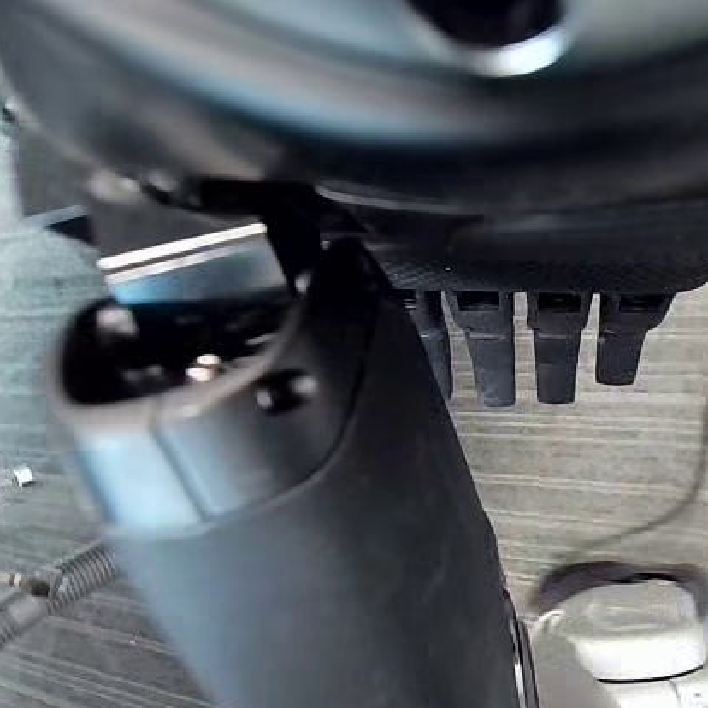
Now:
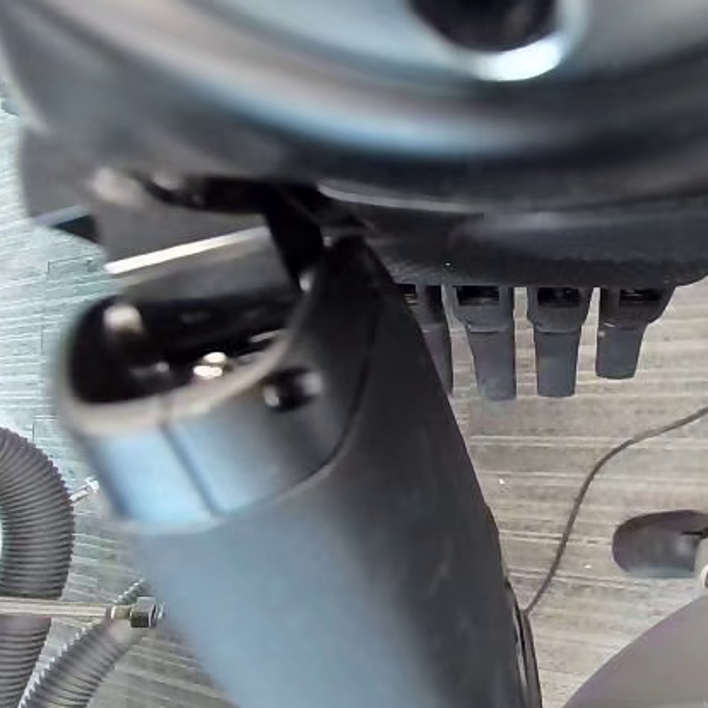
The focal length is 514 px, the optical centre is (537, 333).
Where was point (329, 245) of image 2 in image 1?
on the gripper
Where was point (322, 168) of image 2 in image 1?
on the gripper
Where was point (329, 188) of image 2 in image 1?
on the gripper
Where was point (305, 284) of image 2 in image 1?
on the gripper
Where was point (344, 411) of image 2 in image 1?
on the gripper
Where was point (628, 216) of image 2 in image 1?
on the gripper
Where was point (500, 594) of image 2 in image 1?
on the gripper
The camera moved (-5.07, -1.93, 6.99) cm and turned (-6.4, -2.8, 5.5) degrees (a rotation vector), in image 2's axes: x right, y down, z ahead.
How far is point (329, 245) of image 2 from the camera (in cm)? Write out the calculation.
In image 1: it moves with the camera, so can't triangulate
Depth by eye: about 6.3 cm
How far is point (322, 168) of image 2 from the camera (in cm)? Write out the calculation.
In image 1: it moves with the camera, so can't triangulate
Depth by eye: about 5.5 cm
